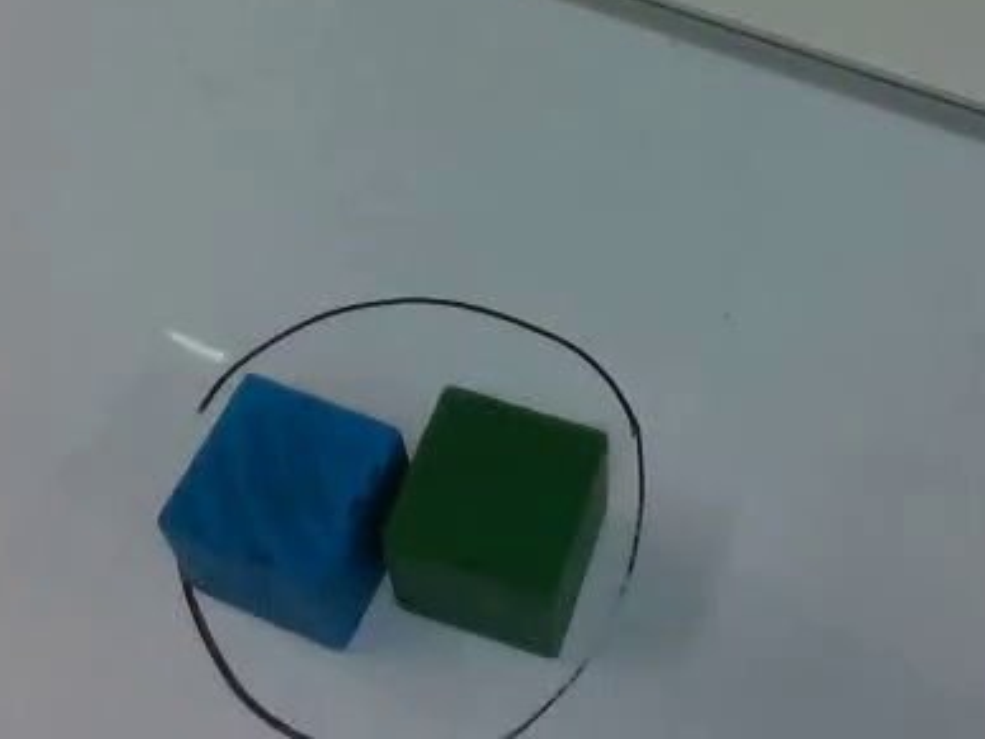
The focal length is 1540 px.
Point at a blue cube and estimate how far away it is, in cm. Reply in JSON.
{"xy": [275, 511], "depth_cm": 41.2}
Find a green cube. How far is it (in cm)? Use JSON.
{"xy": [501, 504], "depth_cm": 40.9}
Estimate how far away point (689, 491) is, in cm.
46.7
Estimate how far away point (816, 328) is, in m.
0.50
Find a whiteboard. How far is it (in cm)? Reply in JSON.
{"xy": [140, 115], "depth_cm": 56.5}
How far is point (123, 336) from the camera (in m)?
0.51
